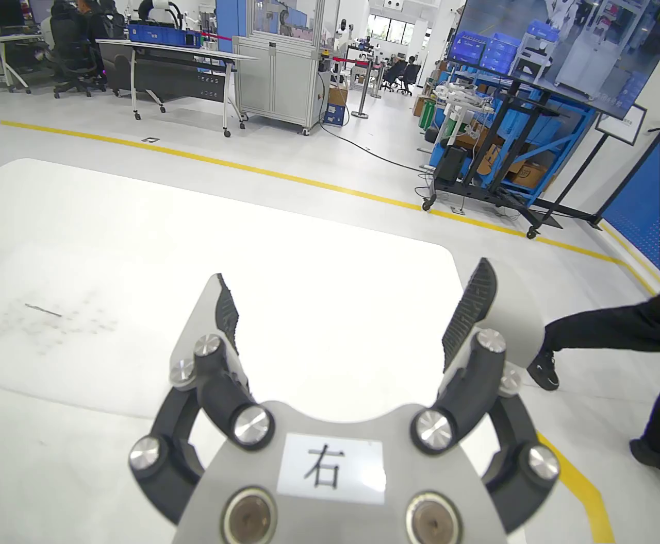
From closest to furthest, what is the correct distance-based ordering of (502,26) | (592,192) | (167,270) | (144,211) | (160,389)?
1. (160,389)
2. (167,270)
3. (144,211)
4. (502,26)
5. (592,192)

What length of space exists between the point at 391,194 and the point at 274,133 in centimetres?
157.7

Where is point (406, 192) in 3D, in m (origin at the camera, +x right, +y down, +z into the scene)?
(0.657, -0.623, 2.224)

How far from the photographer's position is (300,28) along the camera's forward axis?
2.390 m

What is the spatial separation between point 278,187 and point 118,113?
234.3 centimetres

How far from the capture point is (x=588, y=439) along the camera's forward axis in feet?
2.981

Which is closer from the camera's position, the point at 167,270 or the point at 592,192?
the point at 167,270

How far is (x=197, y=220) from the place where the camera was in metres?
0.434

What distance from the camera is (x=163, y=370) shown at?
253 millimetres

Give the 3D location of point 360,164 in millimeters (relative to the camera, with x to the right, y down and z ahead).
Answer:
(263, -999, 2498)

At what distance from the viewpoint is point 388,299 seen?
38.3 centimetres

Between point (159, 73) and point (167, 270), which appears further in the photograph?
point (159, 73)

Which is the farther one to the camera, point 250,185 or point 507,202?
point 507,202

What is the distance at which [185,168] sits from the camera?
1.890 m

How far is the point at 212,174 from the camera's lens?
6.204 feet

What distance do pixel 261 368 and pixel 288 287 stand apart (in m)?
0.122

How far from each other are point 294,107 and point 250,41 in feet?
2.372

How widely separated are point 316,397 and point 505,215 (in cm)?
260.6

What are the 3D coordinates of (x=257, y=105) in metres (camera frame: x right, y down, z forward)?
(-0.875, -1.744, 2.650)

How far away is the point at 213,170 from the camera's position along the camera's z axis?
1946mm

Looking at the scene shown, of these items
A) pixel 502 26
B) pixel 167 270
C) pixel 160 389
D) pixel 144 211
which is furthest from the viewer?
pixel 502 26

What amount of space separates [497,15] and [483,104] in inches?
33.54

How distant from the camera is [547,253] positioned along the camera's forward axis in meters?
1.889
